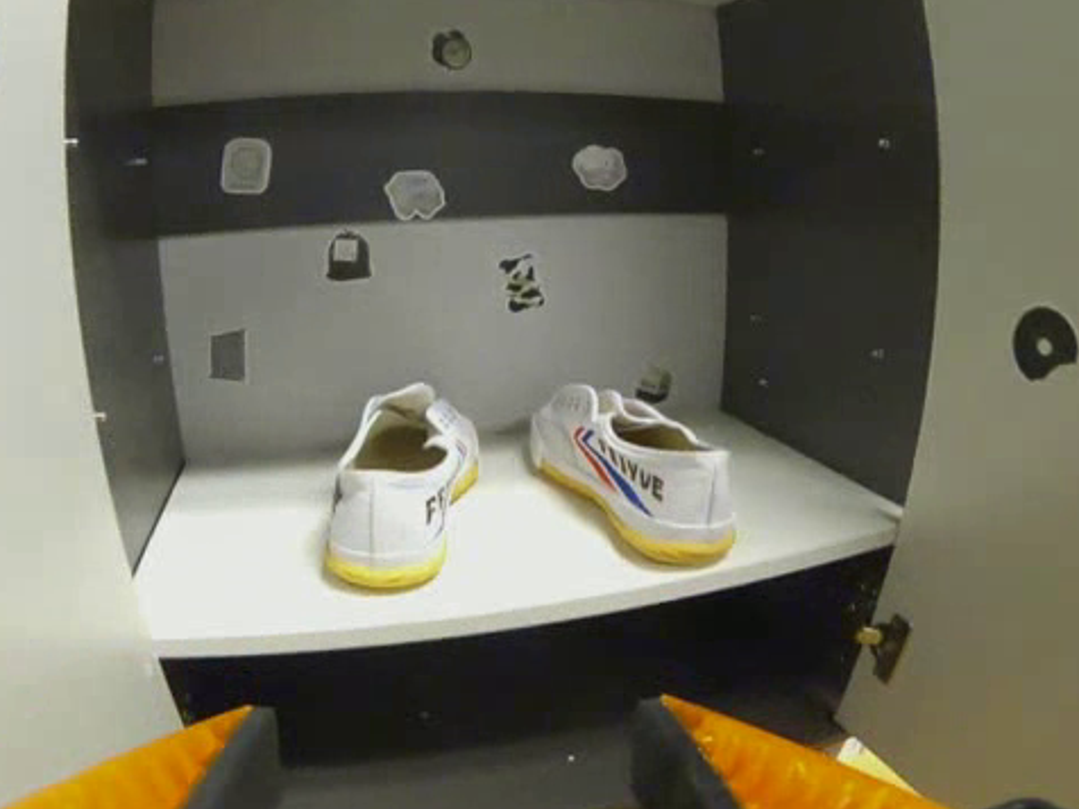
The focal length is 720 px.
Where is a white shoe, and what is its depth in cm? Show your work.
Pixel: (377, 499)
Opposite edges: (341, 464), (448, 508)
Apparent size = √((448 − 341)² + (508 − 464)²) = 116 px
Actual size ≈ 6.4 cm
Distance = focal length × actual size / apparent size = 720 × 6.4 / 116 = 39.7 cm
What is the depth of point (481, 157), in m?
0.547
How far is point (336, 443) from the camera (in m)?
0.582
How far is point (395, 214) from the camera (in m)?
0.543
